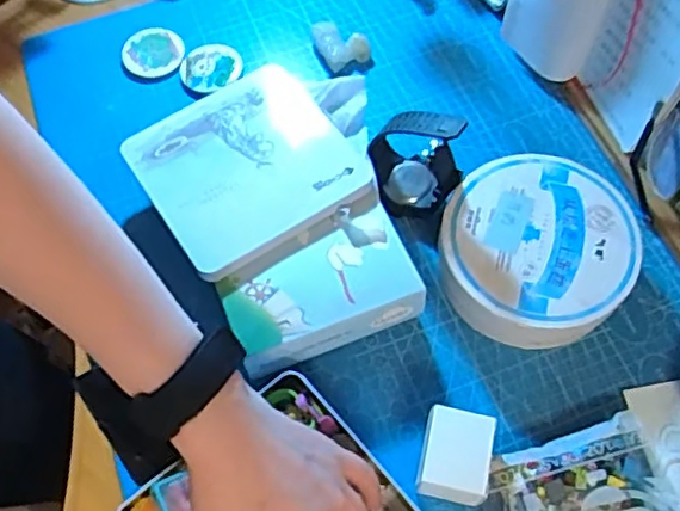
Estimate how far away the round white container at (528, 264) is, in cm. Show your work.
Endpoints: (438, 251), (642, 251)
Real span ≈ 15.3 cm
Apparent span = 642 - 438 = 204 px
Focal length ≈ 710 px
Depth = focal length × real span / apparent span = 710 × 15.3 / 204 = 53.2 cm
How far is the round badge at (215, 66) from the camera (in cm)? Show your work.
Endpoints: (179, 69), (243, 69)
Real span ≈ 5.9 cm
Apparent span = 243 - 179 = 64 px
Depth = focal length × real span / apparent span = 710 × 5.9 / 64 = 65.5 cm
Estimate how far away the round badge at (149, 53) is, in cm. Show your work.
Endpoints: (120, 53), (185, 53)
Real span ≈ 6.0 cm
Apparent span = 185 - 120 = 65 px
Depth = focal length × real span / apparent span = 710 × 6.0 / 65 = 65.5 cm
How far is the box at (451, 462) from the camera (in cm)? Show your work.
Endpoints: (465, 410), (449, 501)
Real span ≈ 6.1 cm
Apparent span = √((465 - 449)² + (501 - 410)²) = 92 px
Depth = focal length × real span / apparent span = 710 × 6.1 / 92 = 47.1 cm
